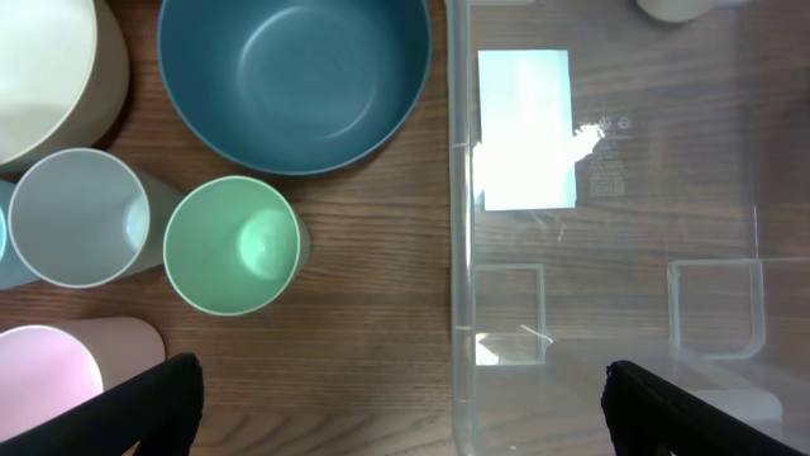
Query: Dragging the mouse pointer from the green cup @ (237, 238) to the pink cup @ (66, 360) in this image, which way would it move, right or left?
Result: left
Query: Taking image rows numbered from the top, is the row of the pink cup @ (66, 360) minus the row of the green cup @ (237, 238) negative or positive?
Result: positive
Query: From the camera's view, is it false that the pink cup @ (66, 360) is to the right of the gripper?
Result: yes
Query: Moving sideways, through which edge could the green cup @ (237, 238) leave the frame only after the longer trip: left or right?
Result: right
